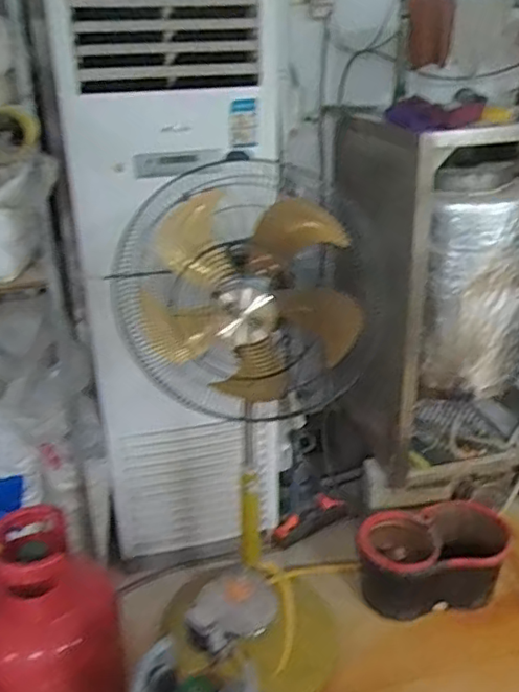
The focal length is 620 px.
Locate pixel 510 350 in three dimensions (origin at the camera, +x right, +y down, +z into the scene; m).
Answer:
(0.749, 0.011, 1.895)

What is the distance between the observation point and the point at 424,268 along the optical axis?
167.9cm

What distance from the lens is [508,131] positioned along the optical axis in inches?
61.73

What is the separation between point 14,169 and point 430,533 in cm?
149.2

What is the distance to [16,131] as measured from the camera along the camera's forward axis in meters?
1.300

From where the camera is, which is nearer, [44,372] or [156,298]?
[156,298]

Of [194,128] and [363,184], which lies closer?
[194,128]

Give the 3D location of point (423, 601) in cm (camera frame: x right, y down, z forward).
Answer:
(46.1, 72.0, 181.0)

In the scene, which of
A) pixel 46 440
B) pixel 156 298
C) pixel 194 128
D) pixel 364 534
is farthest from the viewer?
pixel 364 534

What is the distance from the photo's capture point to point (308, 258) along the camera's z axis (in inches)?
79.00

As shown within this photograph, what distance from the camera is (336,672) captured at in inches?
65.16

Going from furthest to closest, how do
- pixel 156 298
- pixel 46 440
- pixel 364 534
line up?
pixel 364 534 → pixel 46 440 → pixel 156 298

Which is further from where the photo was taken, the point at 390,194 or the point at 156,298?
the point at 390,194

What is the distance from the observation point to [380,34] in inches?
76.45

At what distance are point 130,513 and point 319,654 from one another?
0.670m

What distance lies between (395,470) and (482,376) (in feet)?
1.335

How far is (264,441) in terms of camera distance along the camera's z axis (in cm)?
189.2

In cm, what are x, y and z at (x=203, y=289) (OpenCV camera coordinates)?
(-10.2, -10.3, 112.9)

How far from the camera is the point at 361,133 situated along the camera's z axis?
1.775m

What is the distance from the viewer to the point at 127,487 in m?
1.874

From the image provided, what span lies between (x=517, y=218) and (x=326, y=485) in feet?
3.671

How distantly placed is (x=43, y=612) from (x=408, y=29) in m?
1.629

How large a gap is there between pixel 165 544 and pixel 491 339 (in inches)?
46.16
